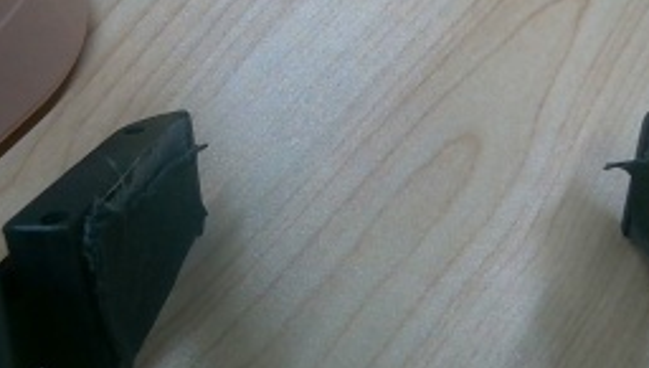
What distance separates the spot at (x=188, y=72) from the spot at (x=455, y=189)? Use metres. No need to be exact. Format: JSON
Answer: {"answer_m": 0.06}
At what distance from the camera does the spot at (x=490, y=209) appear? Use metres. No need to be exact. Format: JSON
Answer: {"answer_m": 0.10}
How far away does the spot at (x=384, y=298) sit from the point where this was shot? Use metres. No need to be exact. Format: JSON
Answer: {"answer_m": 0.10}
